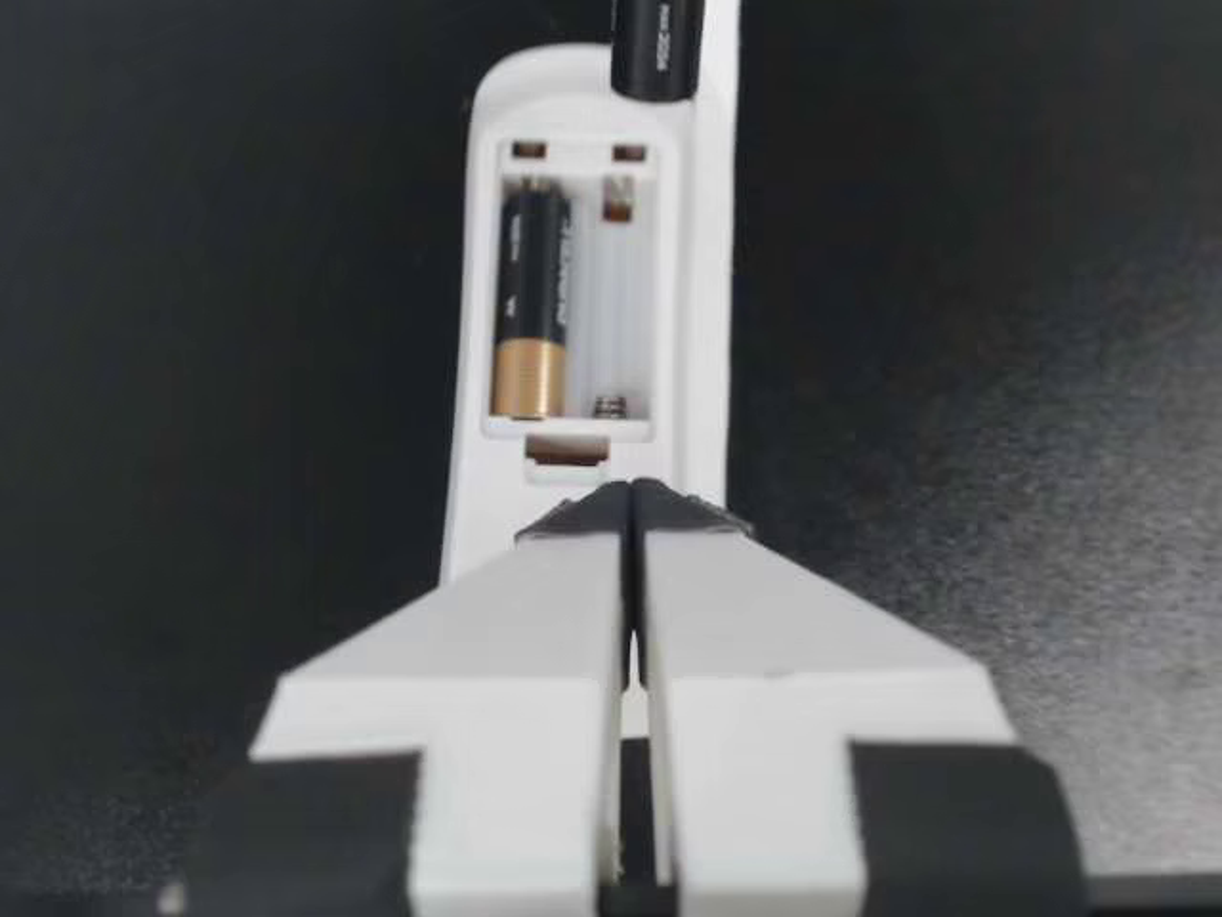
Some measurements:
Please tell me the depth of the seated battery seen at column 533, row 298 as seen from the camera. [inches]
9 inches
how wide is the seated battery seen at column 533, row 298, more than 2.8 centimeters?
nope
